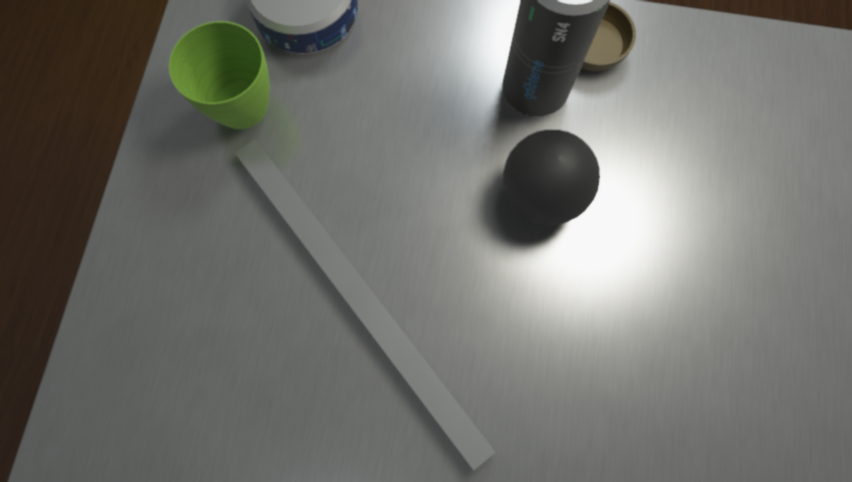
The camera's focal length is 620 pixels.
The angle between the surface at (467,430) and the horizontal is 0°.
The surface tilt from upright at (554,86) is 0°.
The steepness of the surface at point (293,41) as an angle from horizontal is 90°.
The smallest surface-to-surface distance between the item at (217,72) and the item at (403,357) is 1.3 cm.
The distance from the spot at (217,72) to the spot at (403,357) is 25.8 cm.
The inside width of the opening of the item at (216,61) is 6.2 cm.
